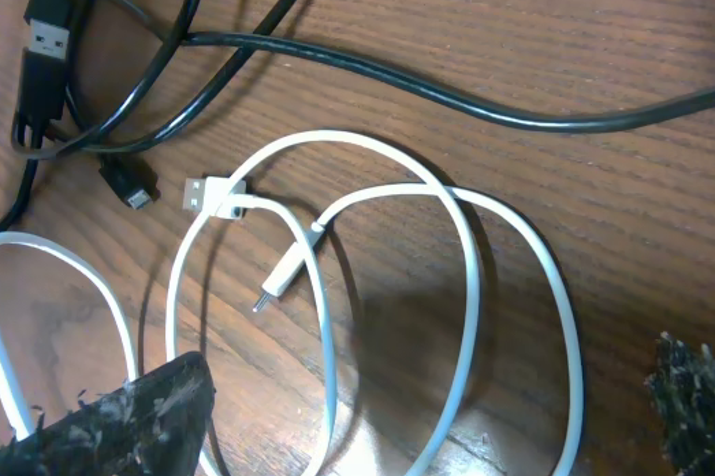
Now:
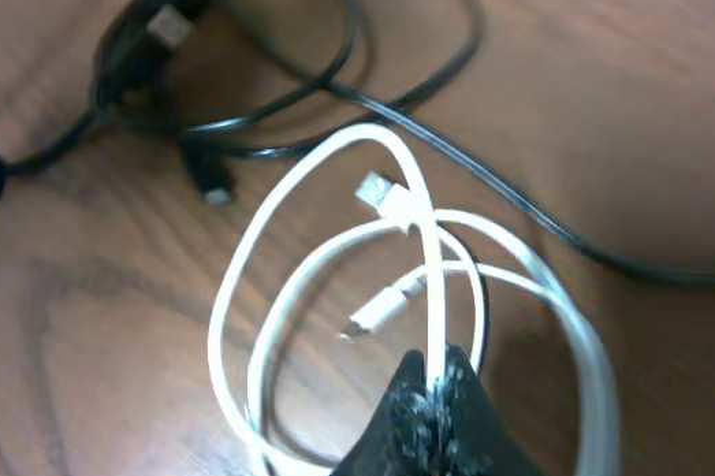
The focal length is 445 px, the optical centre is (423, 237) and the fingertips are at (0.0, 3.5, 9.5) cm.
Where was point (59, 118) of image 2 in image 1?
[18, 168]
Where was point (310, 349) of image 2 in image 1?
[245, 325]
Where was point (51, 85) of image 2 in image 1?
[5, 140]
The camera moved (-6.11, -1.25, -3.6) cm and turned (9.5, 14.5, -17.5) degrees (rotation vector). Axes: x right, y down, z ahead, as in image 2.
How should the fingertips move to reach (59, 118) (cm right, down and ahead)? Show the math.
Match in image 1: (18, 168)
Lens distortion: small
Without the rotation = (18, 168) rotated by (-9.5, -14.5, 17.5) degrees = (-182, 60)
Shift in x = -182 - 59 = -241 px
Pixels from centre = -182 - 423 = -605 px
Depth = (focal length * move right - pixels from centre * move ahead) / shift = (445 * (-6.11) - (-605) * (-3.6)) / (-241) = (-2718.95 - 2178) / (-241) = -4896.95 / (-241) = 20.3 cm
Right of the camera: about -16.9 cm
Down from the camera: about -5.5 cm
Offset = (right, down, depth) - fingertips = (-16.9, -5.5, 20.3) - (0.0, 3.5, 9.5) = (-16.9, -9.0, 10.8) cm
Would closing now pinch that exact spot? no
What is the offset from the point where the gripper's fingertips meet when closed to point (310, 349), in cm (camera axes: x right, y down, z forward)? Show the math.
Match in image 1: (245, 325)
Lens distortion: small
Without the rotation = (245, 325) rotated by (-9.5, -14.5, 17.5) degrees = (50, 335)
Shift in x = 50 - 310 = -260 px
Pixels from centre = 50 - 423 = -373 px
Depth = (focal length * move right - pixels from centre * move ahead) / shift = (445 * (-6.11) - (-373) * (-3.6)) / (-260) = (-2718.95 - 1342.8) / (-260) = -4061.75 / (-260) = 15.6 cm
Right of the camera = (x - centre x) * depth / focal length = (310 - 423) * 15.6 / 445 = -4.0 cm
Down from the camera = (y - centre y) * depth / focal length = (349 - 237) * 15.6 / 445 = 3.9 cm
Offset = (right, down, depth) - fingertips = (-4.0, 3.9, 15.6) - (0.0, 3.5, 9.5) = (-4.0, 0.4, 6.1) cm
Would closing now pinch that exact spot? no
